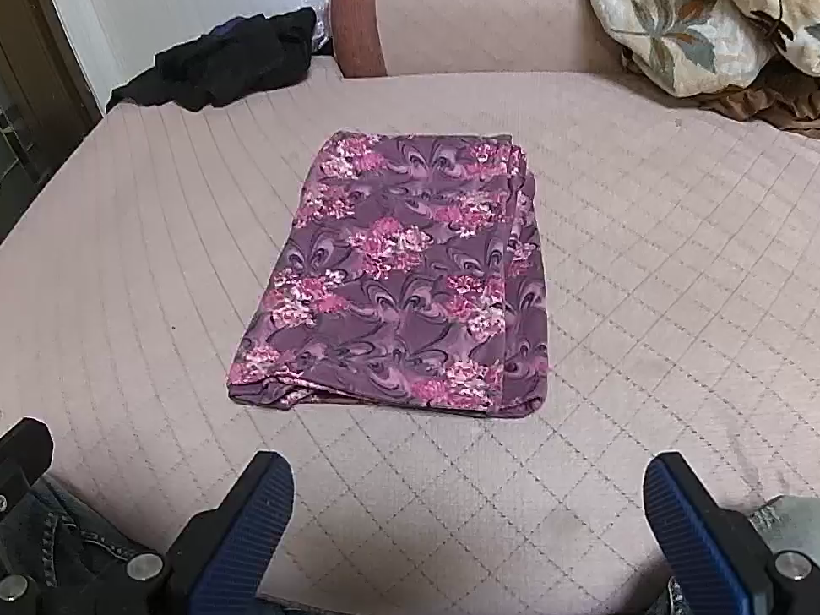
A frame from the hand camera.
If I'm looking through this camera, how far away is the purple floral garment at (404, 291)? ~39.6 cm
I need the width of the purple floral garment at (404, 291). ~22.2 cm
Find the real distance, not the image one, between the dark garment at (245, 55) and the purple floral garment at (404, 291). ~57.9 cm
